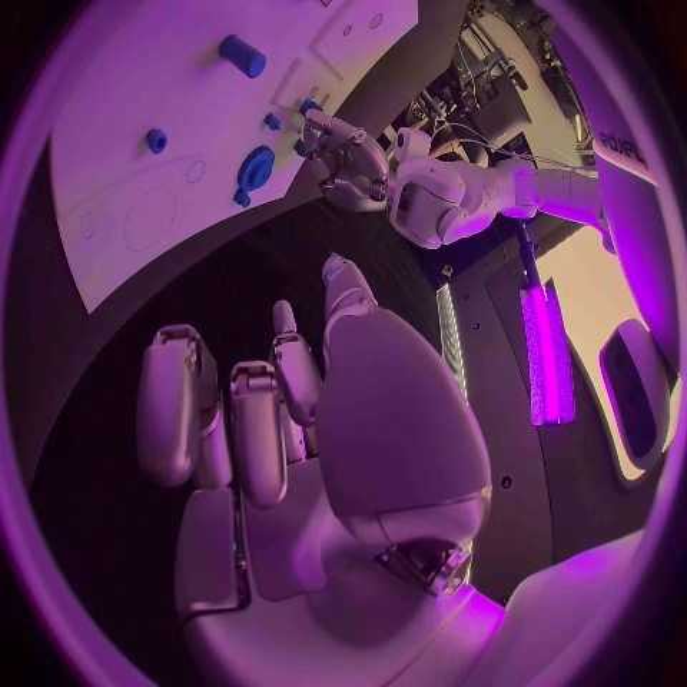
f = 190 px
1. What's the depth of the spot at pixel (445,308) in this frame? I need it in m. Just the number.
2.373
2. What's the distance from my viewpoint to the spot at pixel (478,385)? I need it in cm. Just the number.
145.3
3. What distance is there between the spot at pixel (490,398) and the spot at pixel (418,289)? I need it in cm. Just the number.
130.7
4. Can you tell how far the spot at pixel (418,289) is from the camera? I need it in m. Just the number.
2.203
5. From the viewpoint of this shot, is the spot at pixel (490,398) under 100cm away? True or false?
False.
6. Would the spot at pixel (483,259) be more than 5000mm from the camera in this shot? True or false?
False.
